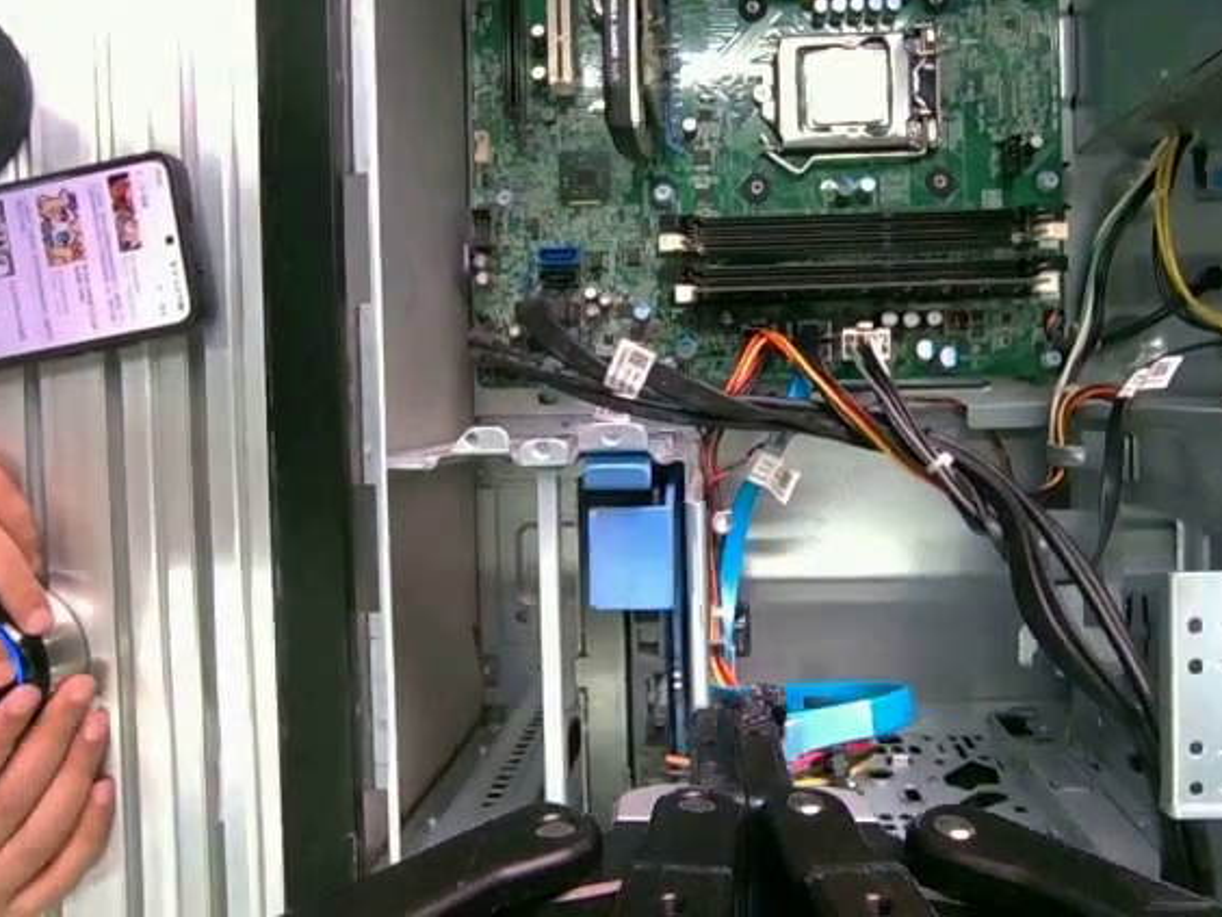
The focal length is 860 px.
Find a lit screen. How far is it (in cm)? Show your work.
Pixel: (87, 256)
Edges: (70, 172), (102, 344)
Apparent span = √((102 - 70)² + (344 - 172)²) = 175 px
Actual span ≈ 7.7 cm
Distance from the camera = focal length · actual span / apparent span = 860 · 7.7 / 175 = 37.8 cm
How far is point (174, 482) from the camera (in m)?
0.388
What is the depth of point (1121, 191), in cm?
35.5
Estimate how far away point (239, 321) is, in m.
0.385
